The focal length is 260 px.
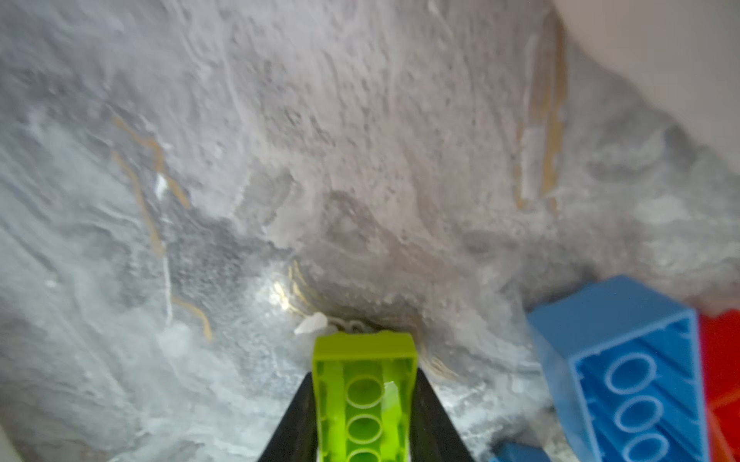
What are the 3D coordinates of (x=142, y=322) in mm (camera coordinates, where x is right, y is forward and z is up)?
(-78, 92, -28)

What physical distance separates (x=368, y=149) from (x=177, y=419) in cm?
12.6

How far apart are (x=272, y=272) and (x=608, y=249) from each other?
11.0cm

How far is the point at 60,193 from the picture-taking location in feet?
0.26

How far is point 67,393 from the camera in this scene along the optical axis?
0.334ft

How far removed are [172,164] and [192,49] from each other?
0.03 m

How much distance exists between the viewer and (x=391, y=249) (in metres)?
0.08

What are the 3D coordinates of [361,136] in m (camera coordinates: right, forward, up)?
(0.000, 0.073, 0.027)

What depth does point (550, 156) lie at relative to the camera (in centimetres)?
7.5

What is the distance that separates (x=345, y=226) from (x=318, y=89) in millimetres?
36

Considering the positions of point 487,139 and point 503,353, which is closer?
point 487,139

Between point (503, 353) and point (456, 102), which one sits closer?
point (456, 102)

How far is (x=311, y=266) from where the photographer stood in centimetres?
8.5

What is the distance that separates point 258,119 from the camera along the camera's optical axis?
0.236 feet

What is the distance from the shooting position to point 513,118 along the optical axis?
7.2 centimetres

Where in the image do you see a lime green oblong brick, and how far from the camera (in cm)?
(362, 347), 8.2 cm

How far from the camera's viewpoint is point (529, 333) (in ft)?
0.31
